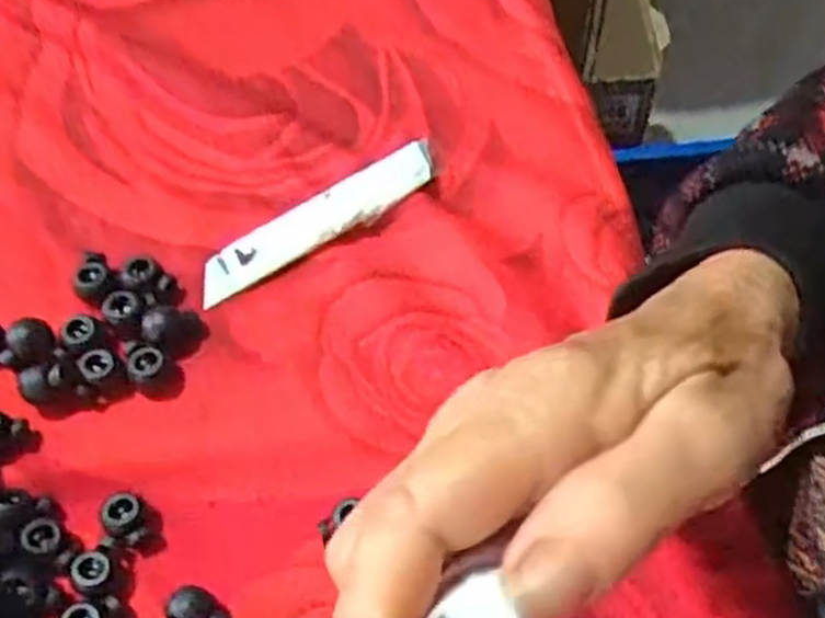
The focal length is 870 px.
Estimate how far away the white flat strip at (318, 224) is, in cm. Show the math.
Edges: (202, 286), (432, 159)
True size ≈ 10.1 cm
Apparent size = √((432 − 202)² + (286 − 159)²) = 263 px
Distance = focal length × true size / apparent size = 870 × 10.1 / 263 = 33.4 cm
